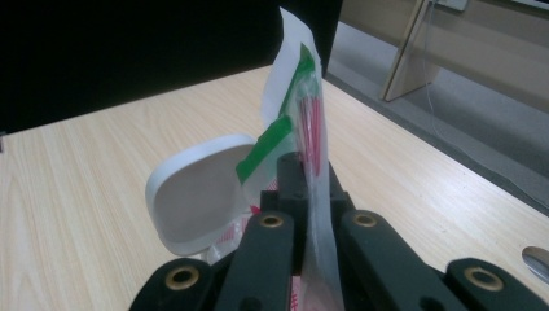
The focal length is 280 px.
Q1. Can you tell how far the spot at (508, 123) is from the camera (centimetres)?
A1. 185.0 centimetres

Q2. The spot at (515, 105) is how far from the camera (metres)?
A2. 2.021 metres

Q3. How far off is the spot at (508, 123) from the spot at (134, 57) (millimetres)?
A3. 2231 millimetres

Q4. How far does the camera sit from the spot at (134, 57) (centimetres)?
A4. 62.6 centimetres

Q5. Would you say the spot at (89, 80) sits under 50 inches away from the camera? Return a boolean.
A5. True

